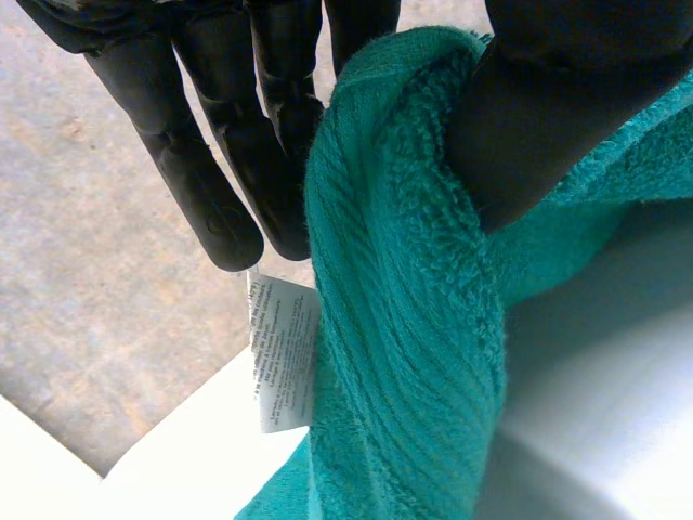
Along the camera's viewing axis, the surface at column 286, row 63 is 13.3 cm out.
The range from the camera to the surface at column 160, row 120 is 11.9 cm.
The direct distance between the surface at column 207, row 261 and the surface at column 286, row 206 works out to 56.8 cm.
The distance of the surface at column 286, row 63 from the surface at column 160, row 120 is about 4.3 cm.
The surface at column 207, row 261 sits 66.6 cm from the camera.
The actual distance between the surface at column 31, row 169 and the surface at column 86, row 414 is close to 36.6 cm.
